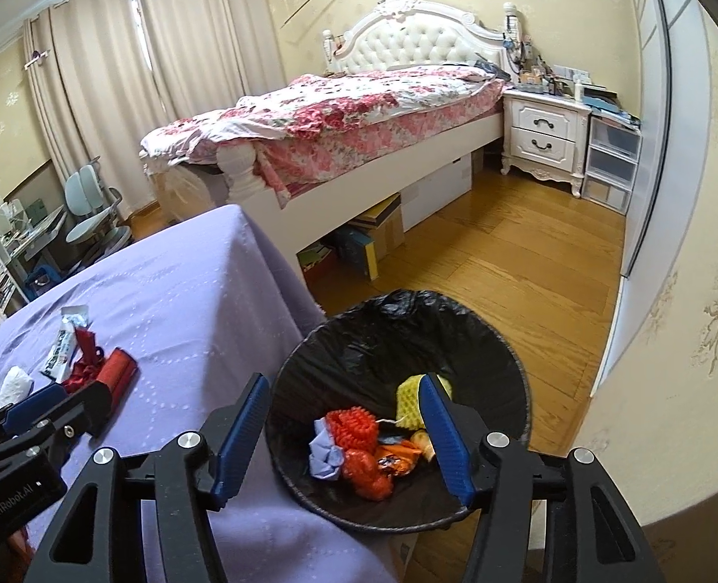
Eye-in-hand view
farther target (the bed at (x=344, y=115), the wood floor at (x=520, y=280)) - the wood floor
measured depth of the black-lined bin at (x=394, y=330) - 0.373 m
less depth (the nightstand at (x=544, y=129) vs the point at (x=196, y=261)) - the point at (x=196, y=261)
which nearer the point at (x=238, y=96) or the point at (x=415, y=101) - the point at (x=415, y=101)
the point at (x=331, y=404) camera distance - 0.353 m
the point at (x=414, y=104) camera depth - 0.955 m
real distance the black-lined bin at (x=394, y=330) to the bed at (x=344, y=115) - 0.688 m
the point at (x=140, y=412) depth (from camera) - 0.155 m
